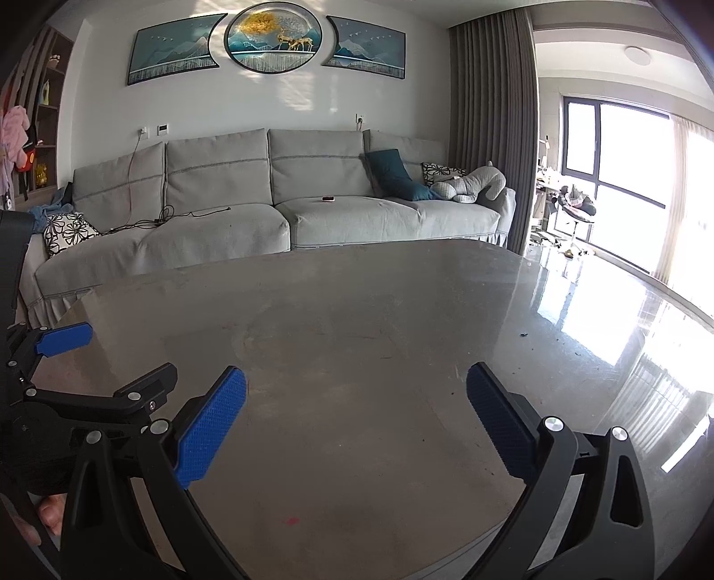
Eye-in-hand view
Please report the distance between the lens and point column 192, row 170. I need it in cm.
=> 137.1
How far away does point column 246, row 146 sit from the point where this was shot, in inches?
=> 59.6
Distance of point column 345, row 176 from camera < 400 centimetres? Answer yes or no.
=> Yes
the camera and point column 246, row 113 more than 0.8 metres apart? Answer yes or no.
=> Yes
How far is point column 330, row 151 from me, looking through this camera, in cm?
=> 173.9
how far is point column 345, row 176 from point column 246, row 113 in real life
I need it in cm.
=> 90.3
